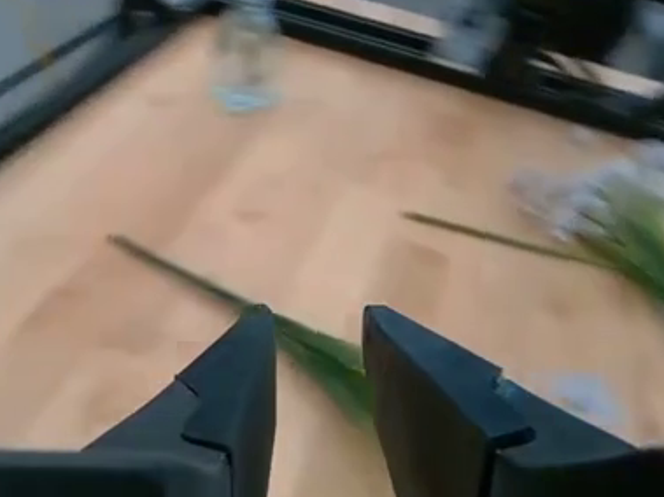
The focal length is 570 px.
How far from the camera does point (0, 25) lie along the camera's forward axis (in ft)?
7.30

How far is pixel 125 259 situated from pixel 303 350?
0.464 feet

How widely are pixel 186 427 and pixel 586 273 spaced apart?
0.46m

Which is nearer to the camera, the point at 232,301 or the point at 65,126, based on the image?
the point at 232,301

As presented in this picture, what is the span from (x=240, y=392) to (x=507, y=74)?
2.114 ft

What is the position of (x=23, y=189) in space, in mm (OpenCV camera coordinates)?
(-235, -45, 407)

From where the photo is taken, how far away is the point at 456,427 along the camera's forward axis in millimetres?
68

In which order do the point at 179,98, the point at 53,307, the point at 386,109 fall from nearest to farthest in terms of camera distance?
the point at 53,307
the point at 179,98
the point at 386,109

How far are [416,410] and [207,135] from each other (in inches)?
18.07

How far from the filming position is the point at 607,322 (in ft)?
1.42

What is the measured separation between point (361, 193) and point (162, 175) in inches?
6.58

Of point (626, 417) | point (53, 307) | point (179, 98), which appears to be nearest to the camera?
point (53, 307)

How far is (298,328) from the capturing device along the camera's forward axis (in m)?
0.36

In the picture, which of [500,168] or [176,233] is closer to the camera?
[176,233]

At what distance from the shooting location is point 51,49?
7.061 feet

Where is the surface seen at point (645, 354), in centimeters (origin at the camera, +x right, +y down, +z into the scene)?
(21.5, 7.3, 41.9)

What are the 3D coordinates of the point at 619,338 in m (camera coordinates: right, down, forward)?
(0.200, 0.064, 0.425)

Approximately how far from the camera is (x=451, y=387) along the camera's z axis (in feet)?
0.24

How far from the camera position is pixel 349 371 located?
0.34 meters

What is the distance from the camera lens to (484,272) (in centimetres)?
44.7

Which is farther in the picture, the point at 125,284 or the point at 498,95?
the point at 498,95

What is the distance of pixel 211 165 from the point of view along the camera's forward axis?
0.47m

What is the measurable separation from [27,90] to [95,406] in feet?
6.60
